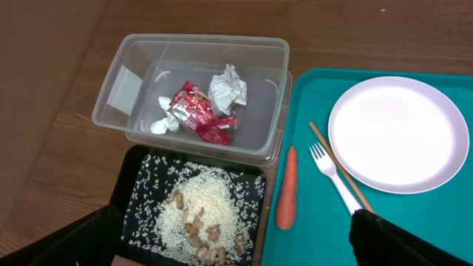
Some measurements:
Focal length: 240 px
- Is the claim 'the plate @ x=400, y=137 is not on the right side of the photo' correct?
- No
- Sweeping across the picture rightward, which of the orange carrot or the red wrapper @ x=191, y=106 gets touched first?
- The red wrapper
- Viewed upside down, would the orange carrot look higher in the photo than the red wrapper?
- Yes
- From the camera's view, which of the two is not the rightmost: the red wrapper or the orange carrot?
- The red wrapper
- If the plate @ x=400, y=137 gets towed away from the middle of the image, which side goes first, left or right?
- Right
